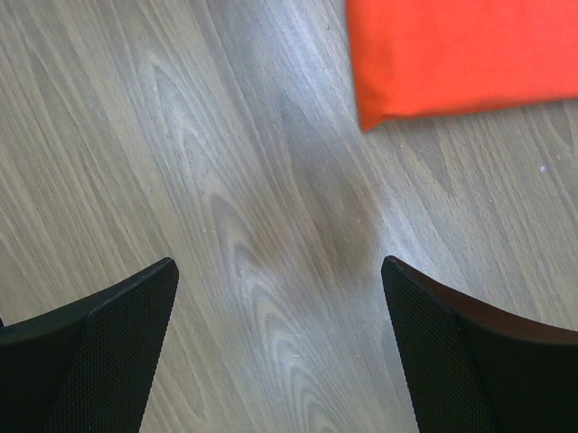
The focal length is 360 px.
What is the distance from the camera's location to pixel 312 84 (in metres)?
0.22

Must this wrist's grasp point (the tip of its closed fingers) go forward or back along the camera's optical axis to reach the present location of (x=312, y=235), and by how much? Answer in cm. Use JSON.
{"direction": "forward", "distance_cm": 7.7}

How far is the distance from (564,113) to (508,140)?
34 millimetres

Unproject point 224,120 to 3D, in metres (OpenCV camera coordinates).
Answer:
(-0.042, -0.062, 0.224)

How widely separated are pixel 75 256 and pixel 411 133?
0.24 metres

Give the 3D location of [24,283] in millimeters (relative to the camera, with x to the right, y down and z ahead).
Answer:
(-191, 47, 251)

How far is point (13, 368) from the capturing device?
63mm

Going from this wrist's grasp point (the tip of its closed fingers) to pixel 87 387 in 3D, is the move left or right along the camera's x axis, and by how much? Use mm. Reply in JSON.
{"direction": "left", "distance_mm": 43}

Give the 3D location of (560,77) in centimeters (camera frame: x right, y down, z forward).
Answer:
(14.7, -7.7, 19.2)

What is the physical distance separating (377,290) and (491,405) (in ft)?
0.52

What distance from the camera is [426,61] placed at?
0.657 feet

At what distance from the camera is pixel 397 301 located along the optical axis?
0.13 m

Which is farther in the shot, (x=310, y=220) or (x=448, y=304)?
(x=310, y=220)

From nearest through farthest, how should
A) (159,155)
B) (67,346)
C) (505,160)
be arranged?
1. (67,346)
2. (505,160)
3. (159,155)

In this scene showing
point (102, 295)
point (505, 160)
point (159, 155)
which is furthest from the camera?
point (159, 155)

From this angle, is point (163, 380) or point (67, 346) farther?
point (163, 380)

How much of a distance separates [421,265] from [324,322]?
0.234ft

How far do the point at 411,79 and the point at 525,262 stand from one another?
0.426 ft

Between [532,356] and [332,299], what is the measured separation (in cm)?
17.5

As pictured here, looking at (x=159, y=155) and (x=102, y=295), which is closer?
(x=102, y=295)

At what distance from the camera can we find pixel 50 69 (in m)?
0.23

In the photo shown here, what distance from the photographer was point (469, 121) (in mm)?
209

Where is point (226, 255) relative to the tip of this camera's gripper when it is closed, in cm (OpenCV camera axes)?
(-3.7, 0.5, 8.4)

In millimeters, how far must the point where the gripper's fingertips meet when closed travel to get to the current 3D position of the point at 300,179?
87

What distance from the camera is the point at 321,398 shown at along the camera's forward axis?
23.5cm

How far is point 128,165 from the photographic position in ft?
0.77

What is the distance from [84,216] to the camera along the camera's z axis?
24.1 centimetres
